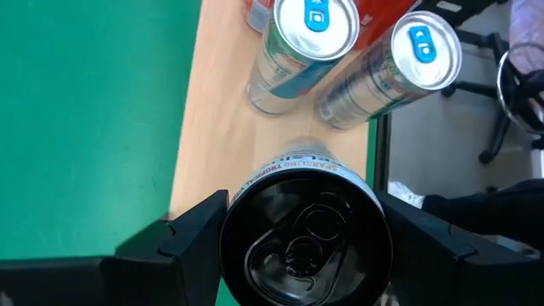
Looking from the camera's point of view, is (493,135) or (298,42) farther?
(493,135)

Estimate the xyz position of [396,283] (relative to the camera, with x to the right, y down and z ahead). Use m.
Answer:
(0.039, 0.040, 0.086)

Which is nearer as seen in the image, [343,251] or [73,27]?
[343,251]

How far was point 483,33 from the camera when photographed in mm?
1590

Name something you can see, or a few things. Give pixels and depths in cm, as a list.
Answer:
- can [303, 238]: 9.1 cm
- shelf [216, 127]: 27.9 cm

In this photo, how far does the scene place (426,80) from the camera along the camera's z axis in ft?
0.56

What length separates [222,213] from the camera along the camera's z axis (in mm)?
90

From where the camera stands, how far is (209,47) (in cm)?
27.9

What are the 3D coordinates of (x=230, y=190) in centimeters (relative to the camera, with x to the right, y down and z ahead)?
(-4.3, 3.4, 27.2)

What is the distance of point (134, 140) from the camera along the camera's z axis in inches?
11.68

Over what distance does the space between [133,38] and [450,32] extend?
1.001 feet

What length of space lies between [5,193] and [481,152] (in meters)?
1.79

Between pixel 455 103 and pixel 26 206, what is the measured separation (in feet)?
5.58

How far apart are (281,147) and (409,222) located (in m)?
0.22

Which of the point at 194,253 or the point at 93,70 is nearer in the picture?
the point at 194,253

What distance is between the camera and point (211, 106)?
28.0 cm

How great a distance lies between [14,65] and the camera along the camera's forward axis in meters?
0.28

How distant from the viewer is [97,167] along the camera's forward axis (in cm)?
28.6
